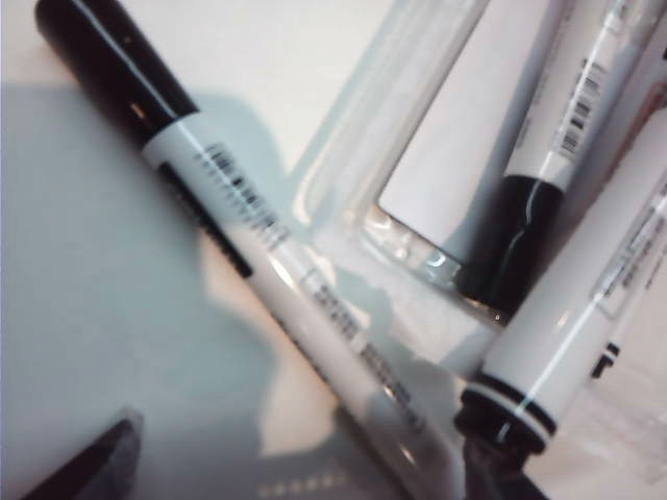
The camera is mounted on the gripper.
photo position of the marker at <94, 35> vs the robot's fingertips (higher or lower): higher
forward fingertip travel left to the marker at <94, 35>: 0.028 m
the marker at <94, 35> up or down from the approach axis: up
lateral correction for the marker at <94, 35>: 0.036 m left
